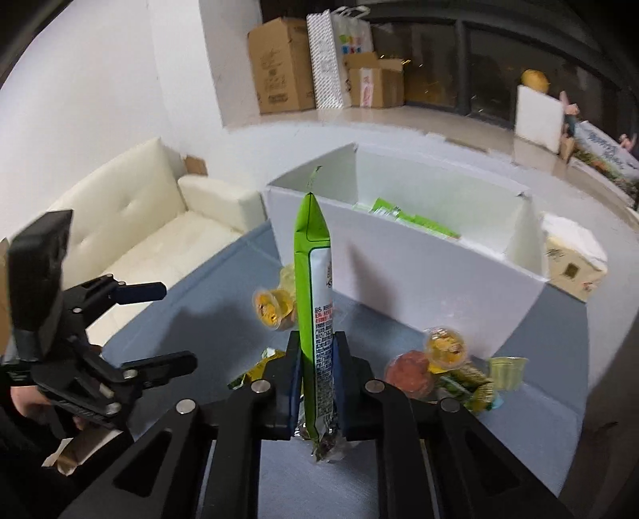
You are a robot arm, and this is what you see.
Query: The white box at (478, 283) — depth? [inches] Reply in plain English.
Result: The white box at (478, 283) is at a depth of 6.3 in.
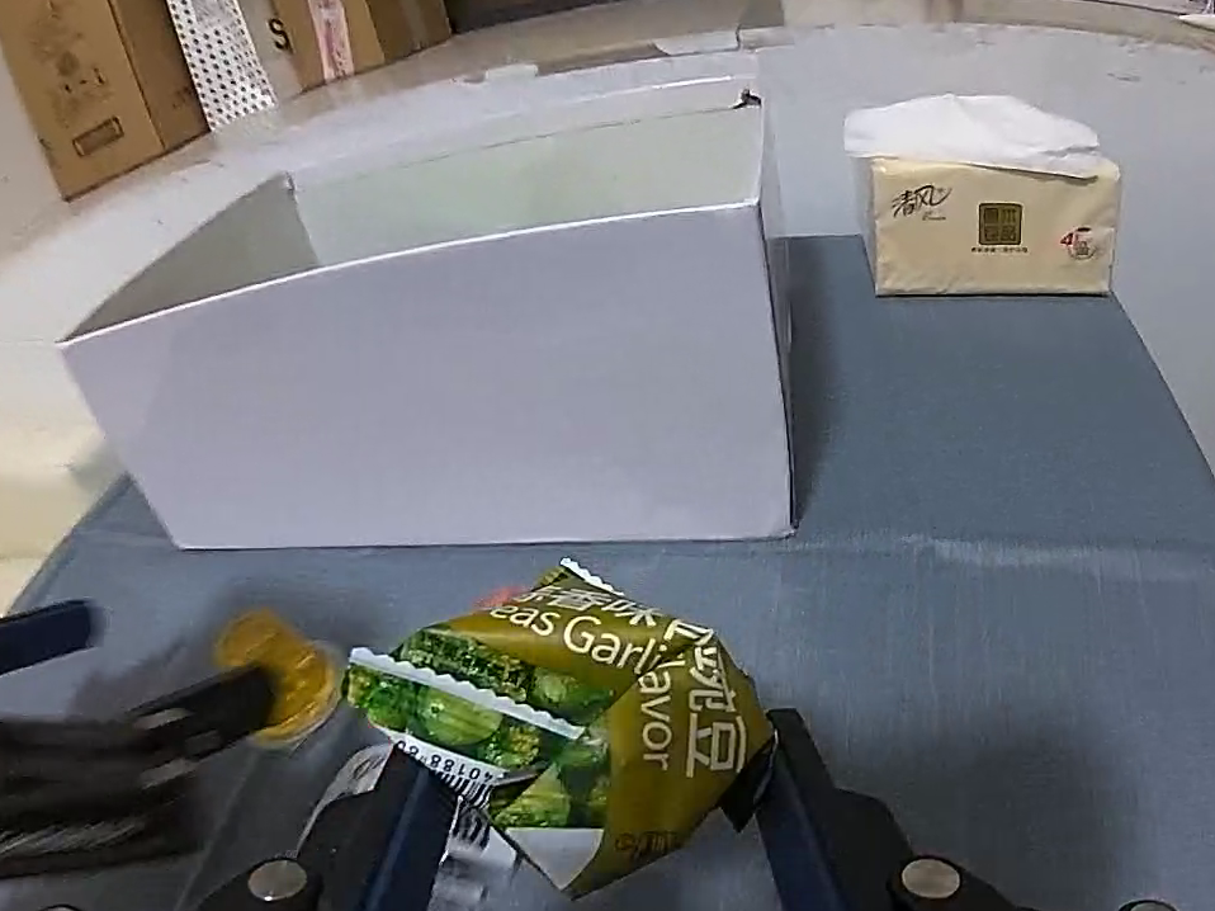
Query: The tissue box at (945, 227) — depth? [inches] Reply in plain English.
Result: The tissue box at (945, 227) is at a depth of 13.3 in.
